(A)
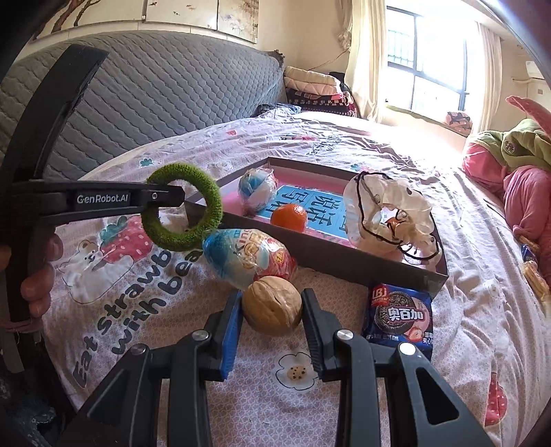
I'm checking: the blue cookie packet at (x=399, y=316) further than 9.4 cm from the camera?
yes
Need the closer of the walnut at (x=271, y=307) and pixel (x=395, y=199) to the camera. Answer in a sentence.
Comparing the walnut at (x=271, y=307) with pixel (x=395, y=199), the nearer to the camera is the walnut at (x=271, y=307).
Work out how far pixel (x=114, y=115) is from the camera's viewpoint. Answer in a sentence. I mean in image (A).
Pixel (x=114, y=115) has a depth from the camera of 47.3 cm.
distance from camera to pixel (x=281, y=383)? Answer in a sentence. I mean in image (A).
The distance from the camera to pixel (x=281, y=383) is 12.0 cm.
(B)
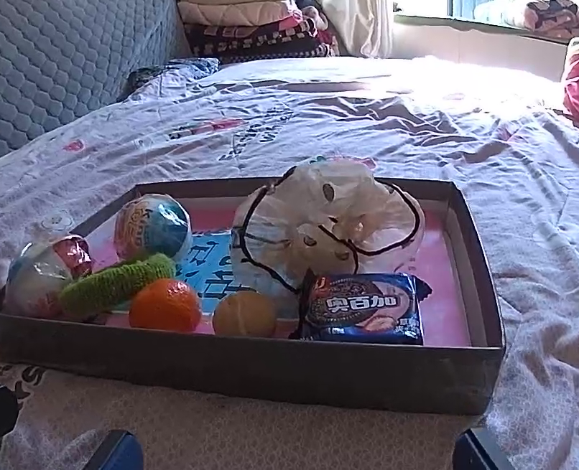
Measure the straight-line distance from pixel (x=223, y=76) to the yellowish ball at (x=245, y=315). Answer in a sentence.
Pixel (x=223, y=76) and the yellowish ball at (x=245, y=315) sit about 136.3 cm from each other.
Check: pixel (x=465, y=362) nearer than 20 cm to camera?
yes
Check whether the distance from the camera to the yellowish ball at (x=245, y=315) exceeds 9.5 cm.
yes
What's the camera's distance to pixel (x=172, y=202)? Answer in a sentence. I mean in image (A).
The distance from the camera to pixel (x=172, y=202) is 16.6 cm.
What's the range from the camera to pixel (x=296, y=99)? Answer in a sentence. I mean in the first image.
Along the camera's viewing axis, pixel (x=296, y=99) is 163.1 cm out.
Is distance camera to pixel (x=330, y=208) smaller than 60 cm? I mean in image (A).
yes
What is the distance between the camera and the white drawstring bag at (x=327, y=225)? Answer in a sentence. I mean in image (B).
The white drawstring bag at (x=327, y=225) has a depth from the camera of 21.5 cm.
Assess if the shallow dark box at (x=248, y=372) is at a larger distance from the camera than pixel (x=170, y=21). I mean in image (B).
no
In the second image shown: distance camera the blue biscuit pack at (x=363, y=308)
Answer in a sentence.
The range from the camera to the blue biscuit pack at (x=363, y=308) is 20.6 cm.
